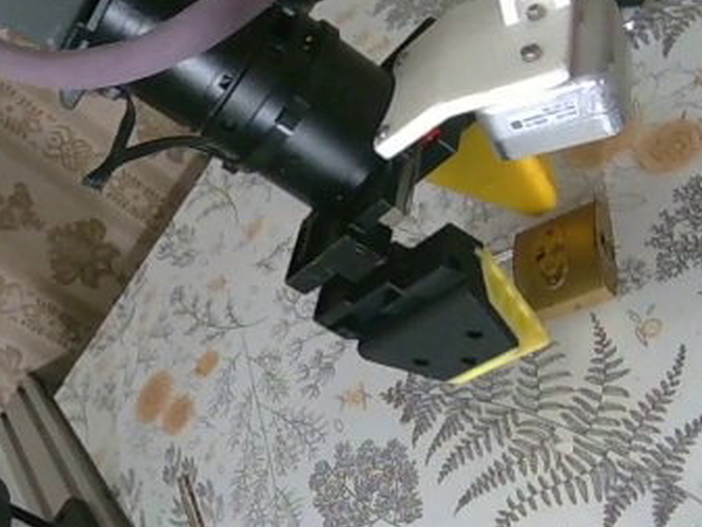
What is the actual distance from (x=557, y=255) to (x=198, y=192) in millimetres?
383

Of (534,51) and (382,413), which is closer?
(534,51)

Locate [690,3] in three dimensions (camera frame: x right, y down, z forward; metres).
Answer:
(0.159, -0.122, 0.421)

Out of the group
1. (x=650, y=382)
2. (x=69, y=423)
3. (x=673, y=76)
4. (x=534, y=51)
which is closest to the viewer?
(x=534, y=51)

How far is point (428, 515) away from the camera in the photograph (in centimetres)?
35.6

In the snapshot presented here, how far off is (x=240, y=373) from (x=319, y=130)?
0.256 metres

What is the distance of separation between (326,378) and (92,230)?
1.231ft

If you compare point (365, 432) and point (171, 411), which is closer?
point (365, 432)

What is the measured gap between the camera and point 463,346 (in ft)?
0.979

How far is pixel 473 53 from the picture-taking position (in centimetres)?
27.2

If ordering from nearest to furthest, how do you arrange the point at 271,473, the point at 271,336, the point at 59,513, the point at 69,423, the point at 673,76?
the point at 673,76, the point at 271,473, the point at 271,336, the point at 59,513, the point at 69,423

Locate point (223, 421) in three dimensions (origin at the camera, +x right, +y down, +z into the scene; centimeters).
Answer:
(-7.8, 9.7, 48.9)

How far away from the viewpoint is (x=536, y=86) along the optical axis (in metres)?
0.250

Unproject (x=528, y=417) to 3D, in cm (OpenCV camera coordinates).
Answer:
(7.4, 6.6, 35.1)

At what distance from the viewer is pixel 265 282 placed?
21.22 inches

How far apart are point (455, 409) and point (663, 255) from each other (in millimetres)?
109

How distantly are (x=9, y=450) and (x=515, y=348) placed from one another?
0.534 meters

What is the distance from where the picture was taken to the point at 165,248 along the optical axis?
66.5 centimetres

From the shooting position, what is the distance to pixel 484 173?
0.367 meters

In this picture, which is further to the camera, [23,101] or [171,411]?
[23,101]

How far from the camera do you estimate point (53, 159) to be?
70.1 centimetres

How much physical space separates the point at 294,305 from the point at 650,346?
22.8 cm

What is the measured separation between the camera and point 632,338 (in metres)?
0.341
